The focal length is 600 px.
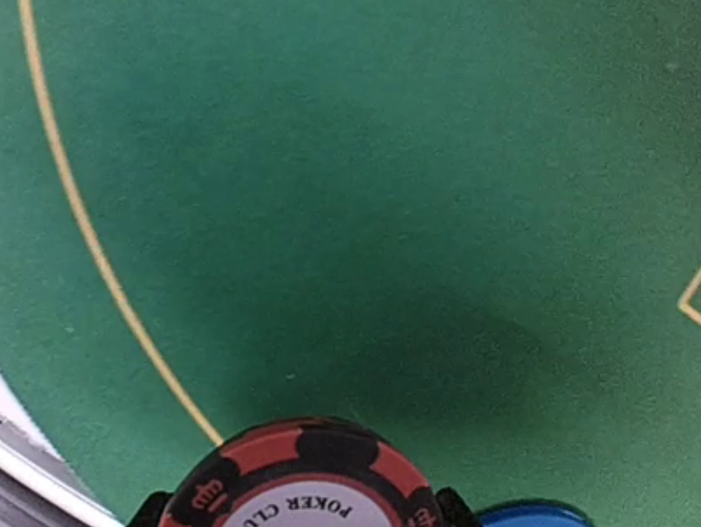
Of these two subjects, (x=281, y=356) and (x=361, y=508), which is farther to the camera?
(x=281, y=356)

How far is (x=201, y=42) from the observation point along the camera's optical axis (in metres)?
0.090

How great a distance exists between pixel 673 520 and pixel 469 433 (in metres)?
0.071

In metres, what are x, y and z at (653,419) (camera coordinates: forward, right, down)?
(0.120, 0.068, 0.036)

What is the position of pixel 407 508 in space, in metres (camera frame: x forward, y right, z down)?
(0.076, 0.008, 0.033)

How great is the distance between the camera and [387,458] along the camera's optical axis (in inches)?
2.98

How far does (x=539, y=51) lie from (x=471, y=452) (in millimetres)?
80

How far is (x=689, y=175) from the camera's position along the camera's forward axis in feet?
0.331

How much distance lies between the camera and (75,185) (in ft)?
0.322

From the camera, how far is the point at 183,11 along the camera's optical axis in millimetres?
89

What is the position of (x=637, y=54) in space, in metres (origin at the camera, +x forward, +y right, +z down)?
(0.093, 0.052, -0.036)

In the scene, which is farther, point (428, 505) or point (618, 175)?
point (618, 175)

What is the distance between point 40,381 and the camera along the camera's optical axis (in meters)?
0.112

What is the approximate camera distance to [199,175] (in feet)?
0.322

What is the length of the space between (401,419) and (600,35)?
0.081 metres

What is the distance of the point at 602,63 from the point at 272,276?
2.74 inches

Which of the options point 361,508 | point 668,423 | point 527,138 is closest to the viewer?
point 361,508

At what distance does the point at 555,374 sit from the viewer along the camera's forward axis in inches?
4.49

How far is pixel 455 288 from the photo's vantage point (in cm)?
10.7

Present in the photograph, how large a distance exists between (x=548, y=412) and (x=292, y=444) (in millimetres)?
67

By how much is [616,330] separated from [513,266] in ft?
0.091

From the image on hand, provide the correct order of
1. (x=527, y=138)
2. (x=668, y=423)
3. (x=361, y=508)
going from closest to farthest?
(x=361, y=508), (x=527, y=138), (x=668, y=423)

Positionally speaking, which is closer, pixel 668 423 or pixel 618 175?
pixel 618 175
